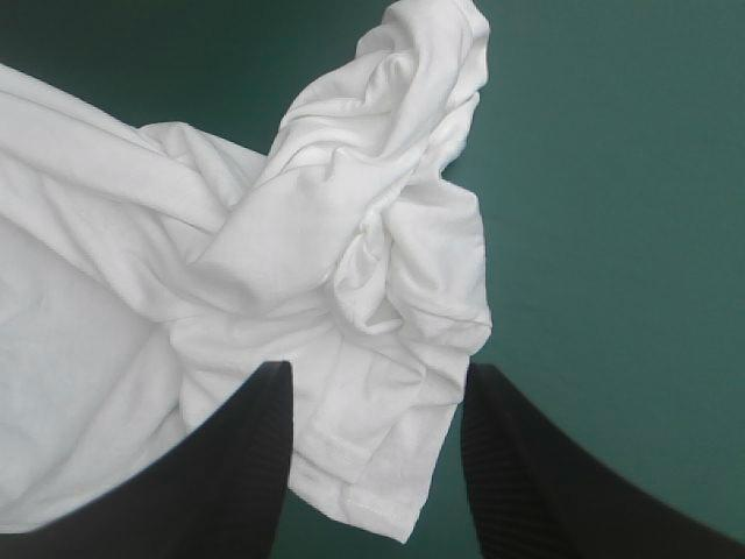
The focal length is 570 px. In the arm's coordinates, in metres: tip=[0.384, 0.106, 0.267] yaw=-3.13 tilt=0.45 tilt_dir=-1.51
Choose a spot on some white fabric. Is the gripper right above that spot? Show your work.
White fabric: at (175, 259)
Spot straight below the gripper: (380, 341)
Gap right in the image ~ -0.113 m
Gap up in the image ~ 0.043 m
Image right, in the arm's axes = (cos(yaw), sin(yaw)) = (cos(-3.13), sin(-3.13)) = (-1.000, -0.012)
Image up, in the arm's axes = (-sin(yaw), cos(yaw)) = (0.012, -1.000)
Move = gap right * image right + gap up * image up = -0.113 * (-1.000, -0.012) + 0.043 * (0.012, -1.000) = (0.114, -0.042) m
Target = tip + move = (0.384, 0.106) + (0.114, -0.042) = (0.498, 0.064) m
Distance to move = sqrt(0.114**2 + (-0.042)**2) = 0.121 m
Lined up (within 0.02 m)? 0.121 >= 0.02, so no
